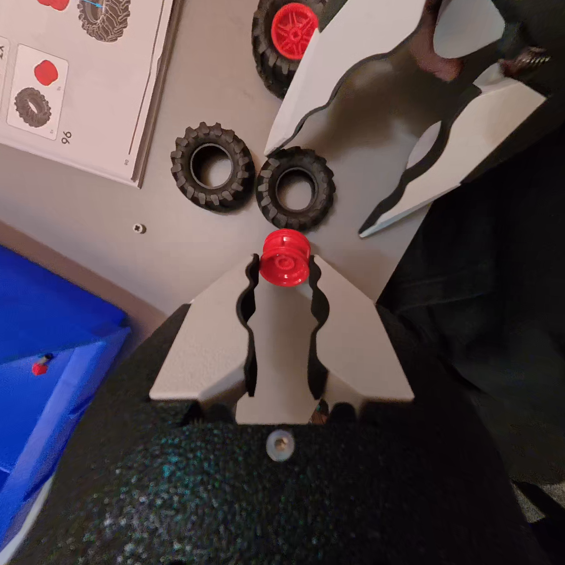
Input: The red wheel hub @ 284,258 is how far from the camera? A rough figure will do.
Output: 0.14 m.
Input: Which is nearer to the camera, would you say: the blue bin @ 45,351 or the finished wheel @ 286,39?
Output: The blue bin.
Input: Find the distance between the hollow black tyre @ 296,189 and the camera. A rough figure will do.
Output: 0.19 m.
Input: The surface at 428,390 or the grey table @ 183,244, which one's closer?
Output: The surface at 428,390.
